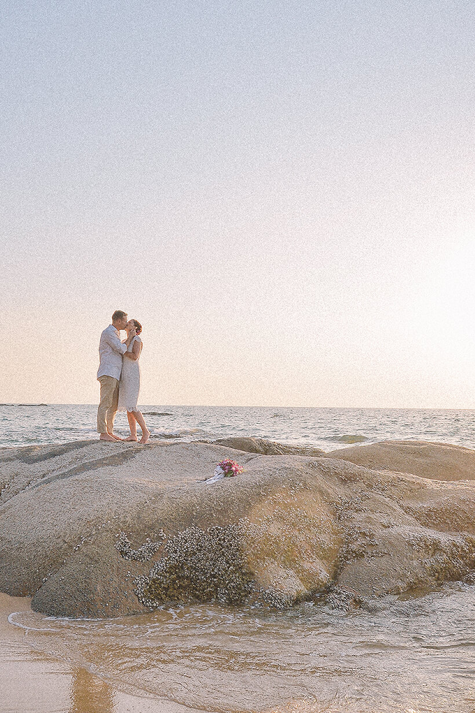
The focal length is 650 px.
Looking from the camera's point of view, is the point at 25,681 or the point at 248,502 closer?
the point at 25,681

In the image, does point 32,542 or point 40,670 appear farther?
point 32,542

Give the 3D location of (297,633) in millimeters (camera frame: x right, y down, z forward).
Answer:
(337, 1624, 3892)

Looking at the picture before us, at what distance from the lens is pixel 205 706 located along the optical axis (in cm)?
291

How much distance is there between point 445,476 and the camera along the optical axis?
8.68 m

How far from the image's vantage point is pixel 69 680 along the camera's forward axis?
308 centimetres

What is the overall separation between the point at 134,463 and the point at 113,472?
18.3 inches

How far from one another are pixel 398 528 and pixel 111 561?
2.32 m

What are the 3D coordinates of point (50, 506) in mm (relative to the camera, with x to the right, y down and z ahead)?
(-1505, 1218, 5123)

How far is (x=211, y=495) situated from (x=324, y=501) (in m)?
0.96

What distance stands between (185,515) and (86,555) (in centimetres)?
79

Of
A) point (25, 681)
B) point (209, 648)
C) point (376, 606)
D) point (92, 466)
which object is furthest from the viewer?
point (92, 466)

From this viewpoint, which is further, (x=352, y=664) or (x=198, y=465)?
(x=198, y=465)

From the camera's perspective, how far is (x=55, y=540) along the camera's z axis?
15.3 ft

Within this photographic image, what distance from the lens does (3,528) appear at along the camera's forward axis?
5085mm

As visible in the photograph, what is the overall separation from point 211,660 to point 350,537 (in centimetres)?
195

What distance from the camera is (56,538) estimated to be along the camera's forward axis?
4.68m

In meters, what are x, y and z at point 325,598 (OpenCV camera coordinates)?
(0.58, 1.64, 4.50)

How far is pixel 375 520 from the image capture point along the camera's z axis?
17.6 feet

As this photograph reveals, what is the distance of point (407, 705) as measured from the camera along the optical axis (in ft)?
9.87

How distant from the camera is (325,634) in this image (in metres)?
3.90

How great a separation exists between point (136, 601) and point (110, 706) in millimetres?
1398

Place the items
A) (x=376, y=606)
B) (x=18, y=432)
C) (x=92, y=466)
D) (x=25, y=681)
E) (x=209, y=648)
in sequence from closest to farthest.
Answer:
(x=25, y=681)
(x=209, y=648)
(x=376, y=606)
(x=92, y=466)
(x=18, y=432)
